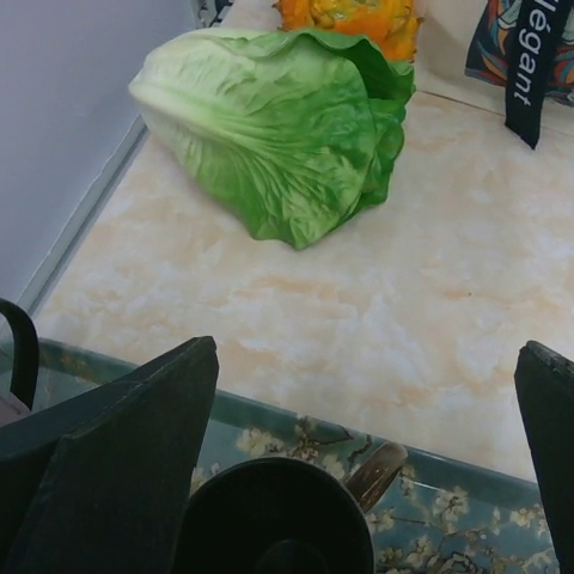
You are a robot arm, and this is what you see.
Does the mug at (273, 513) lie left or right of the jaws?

Left.

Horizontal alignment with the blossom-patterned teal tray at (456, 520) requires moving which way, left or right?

Right.

